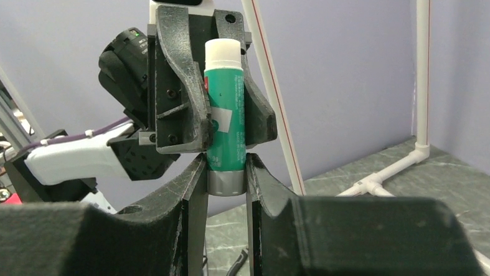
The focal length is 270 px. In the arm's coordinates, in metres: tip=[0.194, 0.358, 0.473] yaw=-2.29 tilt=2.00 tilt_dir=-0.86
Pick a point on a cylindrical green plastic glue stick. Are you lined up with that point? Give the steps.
Cylindrical green plastic glue stick: pixel (224, 71)
Going straight down, the gripper lands at: (229, 159)
Gap right in the picture ≈ 0.012 m
Gap up in the picture ≈ -0.002 m
Picture right, in the arm's axes = (cos(yaw), sin(yaw)) = (cos(-2.29), sin(-2.29)) = (-0.659, -0.752)
Picture up, in the arm's axes = (-sin(yaw), cos(yaw)) = (0.752, -0.659)
Move = gap right * picture right + gap up * picture up = 0.012 * (-0.659, -0.752) + (-0.002) * (0.752, -0.659) = (-0.009, -0.008) m
Goal = tip + move = (0.194, 0.358) + (-0.009, -0.008) = (0.185, 0.350) m
Length of the move = sqrt((-0.009)^2 + (-0.008)^2) = 0.012 m
Lined up (within 0.02 m)? 0.012 < 0.02, so yes
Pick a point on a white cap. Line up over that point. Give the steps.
White cap: pixel (222, 48)
Going straight down, the gripper lands at: (229, 159)
Gap right in the picture ≈ 0.014 m, after correcting for the viewing angle (in raw pixels, the point is left of the landing spot)
Gap up in the picture ≈ 0.005 m
Picture right, in the arm's axes = (cos(yaw), sin(yaw)) = (cos(-2.29), sin(-2.29)) = (-0.659, -0.752)
Picture up, in the arm's axes = (-sin(yaw), cos(yaw)) = (0.752, -0.659)
Move = gap right * picture right + gap up * picture up = 0.014 * (-0.659, -0.752) + 0.005 * (0.752, -0.659) = (-0.005, -0.014) m
Goal = tip + move = (0.194, 0.358) + (-0.005, -0.014) = (0.189, 0.344) m
Length of the move = sqrt((-0.005)^2 + (-0.014)^2) = 0.015 m
Lined up before the move (within 0.02 m)? 0.015 < 0.02, so yes
